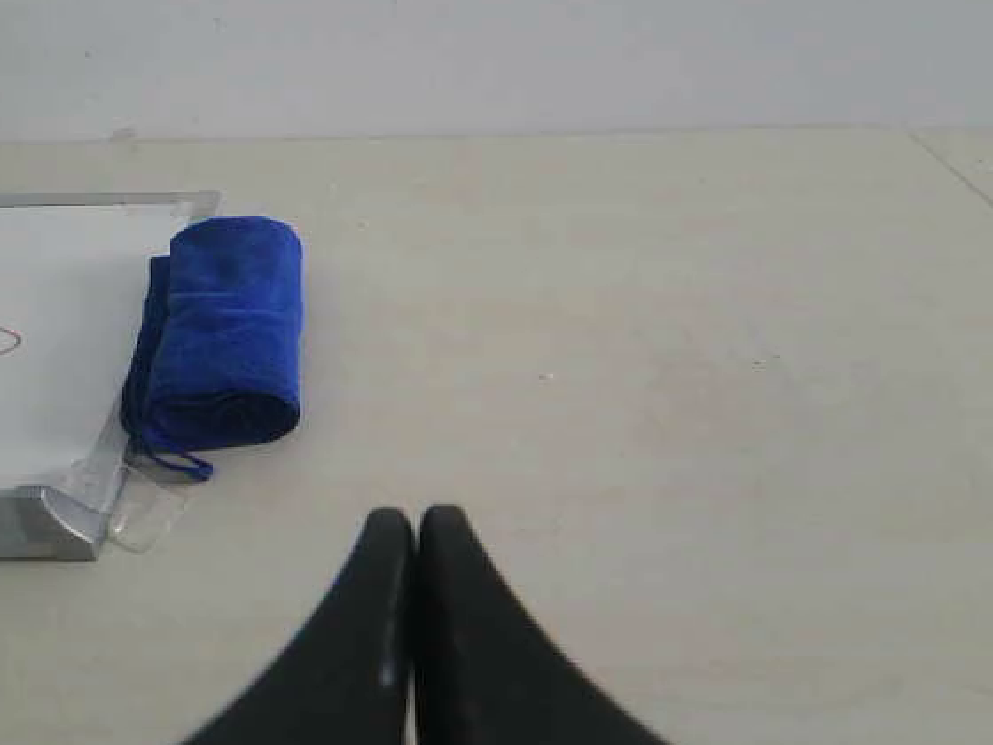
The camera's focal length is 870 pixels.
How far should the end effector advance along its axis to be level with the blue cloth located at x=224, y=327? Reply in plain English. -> Counting only the direction the gripper points, the blue cloth is ahead of the jaw tips by 0.277m.
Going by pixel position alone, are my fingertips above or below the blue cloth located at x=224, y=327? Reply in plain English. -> In the photo, the fingertips are below the blue cloth located at x=224, y=327.
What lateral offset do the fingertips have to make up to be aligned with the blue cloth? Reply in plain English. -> Lining my fingers up with the blue cloth takes a sideways move of 0.088m to the left.
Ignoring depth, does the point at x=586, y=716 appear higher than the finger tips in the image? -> No.
